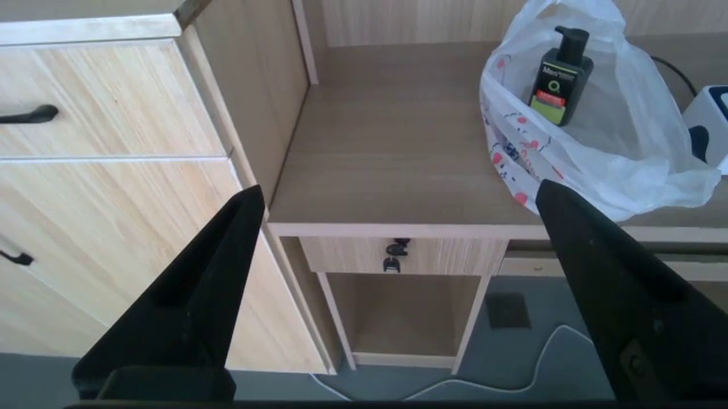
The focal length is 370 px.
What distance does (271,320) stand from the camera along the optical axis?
26.94 inches

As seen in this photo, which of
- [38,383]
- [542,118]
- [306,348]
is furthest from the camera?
[38,383]

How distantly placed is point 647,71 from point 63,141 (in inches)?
26.66

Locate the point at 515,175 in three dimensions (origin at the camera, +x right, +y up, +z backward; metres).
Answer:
(0.179, 0.040, -0.446)

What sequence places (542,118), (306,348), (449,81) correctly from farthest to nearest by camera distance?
1. (306,348)
2. (449,81)
3. (542,118)

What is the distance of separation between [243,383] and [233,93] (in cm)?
80.9

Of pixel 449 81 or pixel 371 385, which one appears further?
pixel 371 385

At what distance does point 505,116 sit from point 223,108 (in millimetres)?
319

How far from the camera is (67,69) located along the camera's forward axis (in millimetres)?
325

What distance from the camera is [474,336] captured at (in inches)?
39.76

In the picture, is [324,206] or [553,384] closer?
[324,206]

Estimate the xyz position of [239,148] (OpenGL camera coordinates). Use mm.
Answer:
(-135, 65, -400)

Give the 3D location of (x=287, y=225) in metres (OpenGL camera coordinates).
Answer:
(-0.098, -0.020, -0.467)

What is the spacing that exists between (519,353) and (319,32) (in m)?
0.902

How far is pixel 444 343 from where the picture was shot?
891 millimetres

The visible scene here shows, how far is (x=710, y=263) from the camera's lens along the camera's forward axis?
0.502 meters

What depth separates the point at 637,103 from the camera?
46.1cm

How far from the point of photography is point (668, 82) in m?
0.598

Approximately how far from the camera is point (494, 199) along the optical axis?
0.462 meters

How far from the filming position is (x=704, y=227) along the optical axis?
0.427 meters

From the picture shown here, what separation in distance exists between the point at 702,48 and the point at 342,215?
699mm

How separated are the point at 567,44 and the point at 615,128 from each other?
12.9cm

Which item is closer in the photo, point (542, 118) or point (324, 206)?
point (542, 118)
